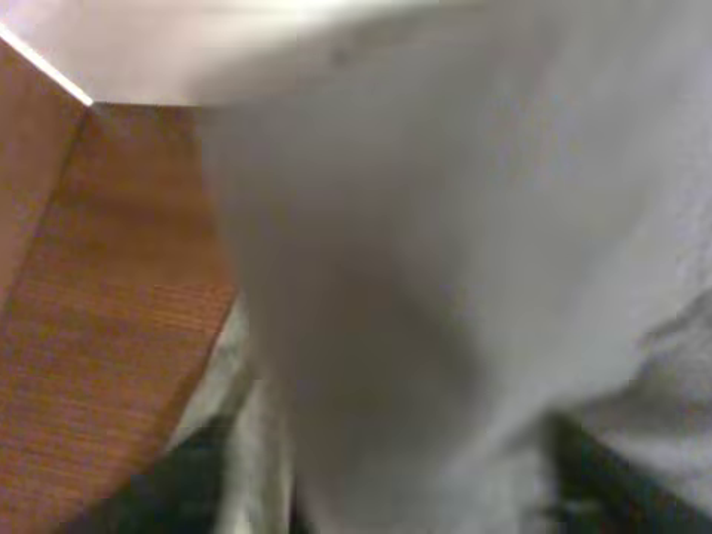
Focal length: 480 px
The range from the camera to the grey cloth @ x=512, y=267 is 25.7 cm.
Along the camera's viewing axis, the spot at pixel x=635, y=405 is 23.6 cm out.
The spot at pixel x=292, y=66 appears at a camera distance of 27.0 cm.
